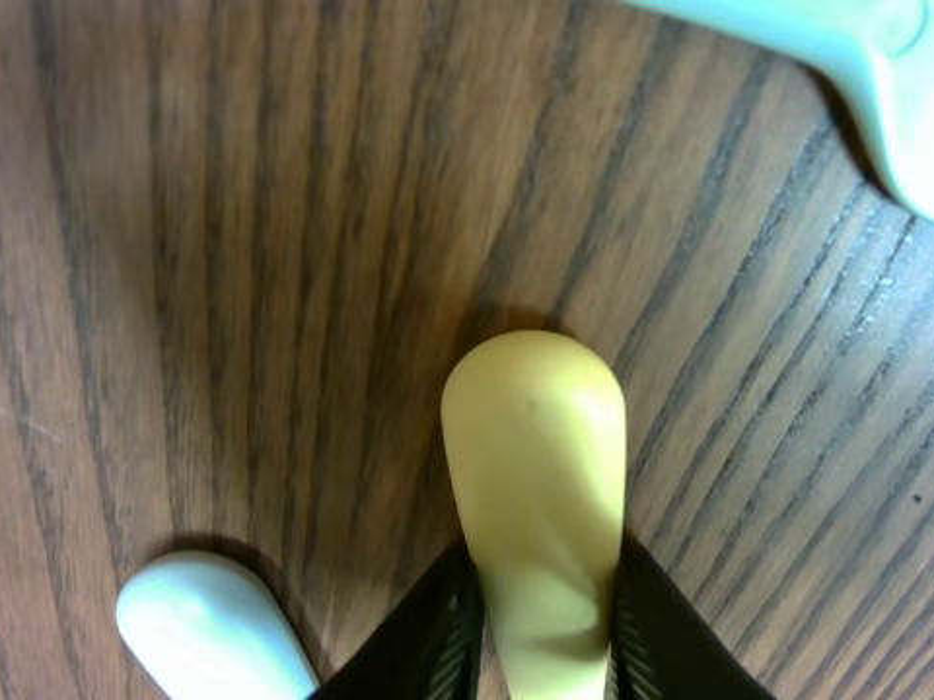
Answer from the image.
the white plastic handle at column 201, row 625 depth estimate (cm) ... 8.9
